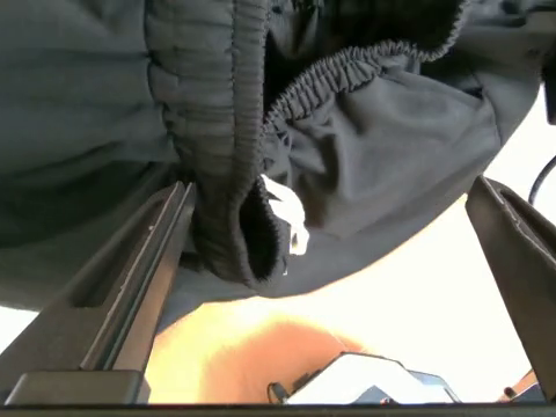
camera-to-point column 306, row 366 distance ... 108.1 cm.
point column 307, row 393–point column 474, row 372 distance ... 55.7 cm.
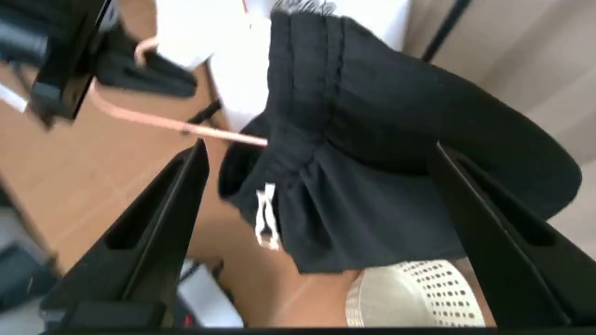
camera-to-point column 67, row 221 distance ... 117.0 cm.
point column 128, row 127–point column 67, row 221 distance ... 45.5 cm.
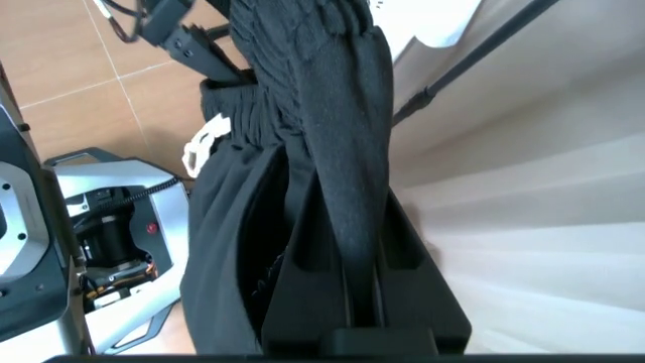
camera-to-point column 641, row 170 distance ... 50.6 cm.
point column 596, row 109–point column 151, row 335 distance ... 125.6 cm.
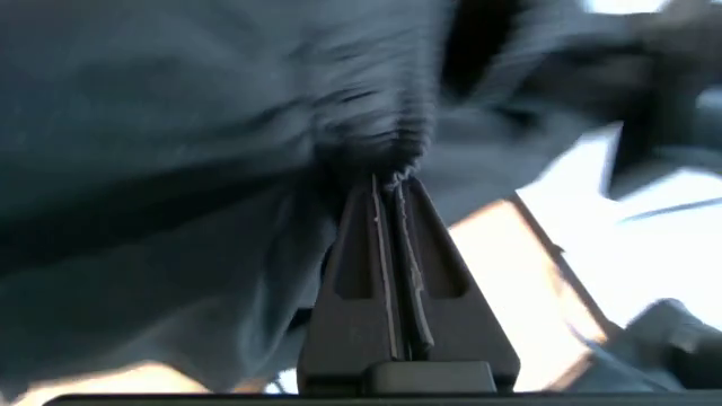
camera-to-point column 223, row 152 distance ... 14.8 cm.
point column 230, row 230–point column 166, row 184 distance ... 3.2 cm.
